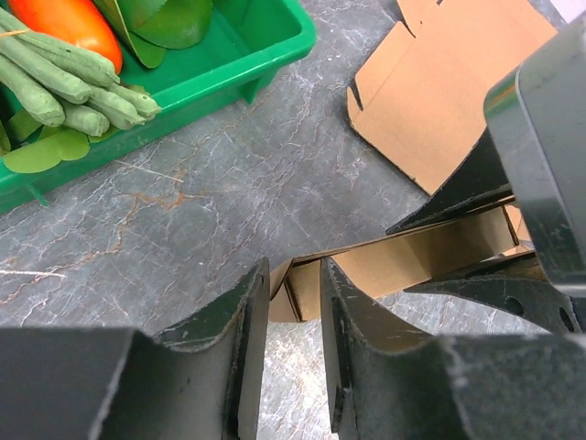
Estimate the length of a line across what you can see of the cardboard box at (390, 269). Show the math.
Physical size ≈ 2.6 cm
Edges: (383, 238), (396, 291)
Size in the image = √((396 − 383)² + (291 − 238)²) = 55 px
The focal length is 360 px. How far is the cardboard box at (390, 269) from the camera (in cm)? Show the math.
Depth = focal length × physical size / size in the image = 360 × 2.6 / 55 = 17.0 cm
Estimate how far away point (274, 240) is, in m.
0.26
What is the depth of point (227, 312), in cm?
9.0
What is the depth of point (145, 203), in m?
0.23
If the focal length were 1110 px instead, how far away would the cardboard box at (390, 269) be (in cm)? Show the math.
Depth = focal length × physical size / size in the image = 1110 × 2.6 / 55 = 52.5 cm
